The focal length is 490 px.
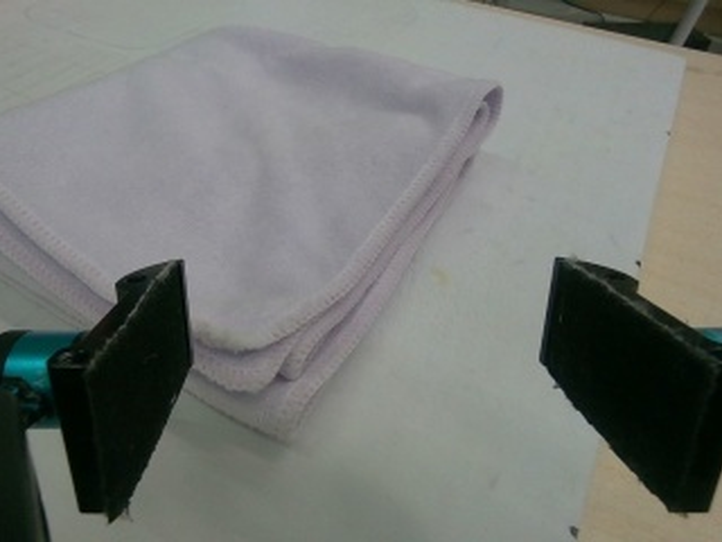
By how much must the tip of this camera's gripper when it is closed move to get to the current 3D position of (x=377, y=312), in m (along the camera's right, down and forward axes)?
(0.008, 0.008, 0.080)

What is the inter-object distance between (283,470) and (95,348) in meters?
0.097

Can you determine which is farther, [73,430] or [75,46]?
[75,46]

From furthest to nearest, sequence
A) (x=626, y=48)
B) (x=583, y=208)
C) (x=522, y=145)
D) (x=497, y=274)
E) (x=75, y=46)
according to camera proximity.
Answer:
(x=626, y=48) → (x=75, y=46) → (x=522, y=145) → (x=583, y=208) → (x=497, y=274)

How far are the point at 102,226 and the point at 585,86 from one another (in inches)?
12.43

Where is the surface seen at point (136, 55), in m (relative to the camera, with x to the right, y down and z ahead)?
(-0.157, -0.151, 0.328)

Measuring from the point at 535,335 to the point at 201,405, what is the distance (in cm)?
12.6

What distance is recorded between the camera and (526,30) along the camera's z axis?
0.400 m

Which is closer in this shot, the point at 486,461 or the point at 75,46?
the point at 486,461

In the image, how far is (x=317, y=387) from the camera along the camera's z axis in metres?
0.150

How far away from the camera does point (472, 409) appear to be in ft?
0.555

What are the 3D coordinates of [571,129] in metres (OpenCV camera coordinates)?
(0.124, -0.083, 0.301)

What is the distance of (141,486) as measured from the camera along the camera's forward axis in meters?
0.139

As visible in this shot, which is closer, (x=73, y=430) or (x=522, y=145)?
(x=73, y=430)

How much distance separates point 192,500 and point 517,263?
0.159m

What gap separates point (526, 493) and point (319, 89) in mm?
193

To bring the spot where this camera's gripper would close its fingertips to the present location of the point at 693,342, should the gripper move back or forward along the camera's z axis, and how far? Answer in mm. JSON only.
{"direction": "back", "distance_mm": 41}

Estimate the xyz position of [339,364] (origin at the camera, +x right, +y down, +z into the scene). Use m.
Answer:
(-0.007, 0.031, 0.162)

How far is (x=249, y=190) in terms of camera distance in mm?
189

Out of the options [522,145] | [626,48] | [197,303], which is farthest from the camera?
[626,48]

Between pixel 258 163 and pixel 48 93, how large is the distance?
18.6 cm

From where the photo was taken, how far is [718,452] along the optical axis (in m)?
0.071

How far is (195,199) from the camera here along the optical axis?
0.183 m

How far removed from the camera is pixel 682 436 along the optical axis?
0.072 m

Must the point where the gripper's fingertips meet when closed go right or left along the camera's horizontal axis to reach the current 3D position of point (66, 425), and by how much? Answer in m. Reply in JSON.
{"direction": "left", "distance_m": 0.039}

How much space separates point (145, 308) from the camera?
8.0cm

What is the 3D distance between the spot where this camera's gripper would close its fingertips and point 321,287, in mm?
42
